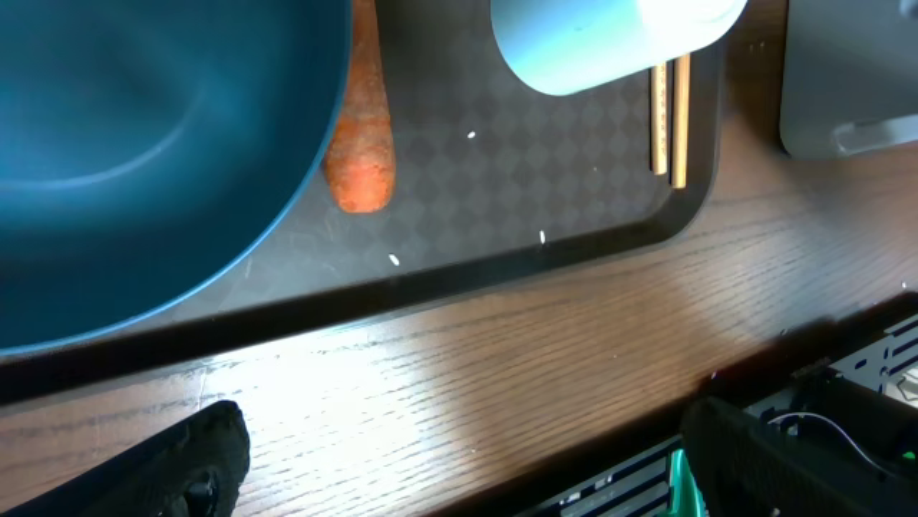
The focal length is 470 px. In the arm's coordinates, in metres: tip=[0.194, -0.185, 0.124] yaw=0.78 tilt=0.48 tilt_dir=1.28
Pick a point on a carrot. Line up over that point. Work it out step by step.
Carrot: at (362, 150)
Spot straight below the gripper: (339, 272)
Error right in the image ≈ 0.006 m
Error up in the image ≈ 0.054 m
Image right, in the arm's axes = (cos(yaw), sin(yaw)) = (cos(0.78), sin(0.78)) = (0.711, 0.703)
Image up, in the arm's axes = (-sin(yaw), cos(yaw)) = (-0.703, 0.711)
Move = error right · image right + error up · image up = 0.006 · (0.711, 0.703) + 0.054 · (-0.703, 0.711) = (-0.034, 0.043) m
New position = tip + move = (0.194, -0.185) + (-0.034, 0.043) = (0.160, -0.142) m
Distance to move = √((-0.034)² + 0.043²) = 0.055 m
Lined up before the move (within 0.02 m)? 0.055 ≥ 0.02, so no
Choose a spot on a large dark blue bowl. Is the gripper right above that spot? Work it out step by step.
Large dark blue bowl: at (169, 95)
Spot straight below the gripper: (339, 272)
Error right in the image ≈ -0.058 m
Error up in the image ≈ 0.074 m
Image right, in the arm's axes = (cos(yaw), sin(yaw)) = (cos(0.78), sin(0.78)) = (0.711, 0.703)
Image up, in the arm's axes = (-sin(yaw), cos(yaw)) = (-0.703, 0.711)
Move = error right · image right + error up · image up = -0.058 · (0.711, 0.703) + 0.074 · (-0.703, 0.711) = (-0.093, 0.012) m
New position = tip + move = (0.194, -0.185) + (-0.093, 0.012) = (0.101, -0.173) m
Distance to move = √((-0.093)² + 0.012²) = 0.094 m
Lined up (within 0.02 m)? 0.094 ≥ 0.02, so no
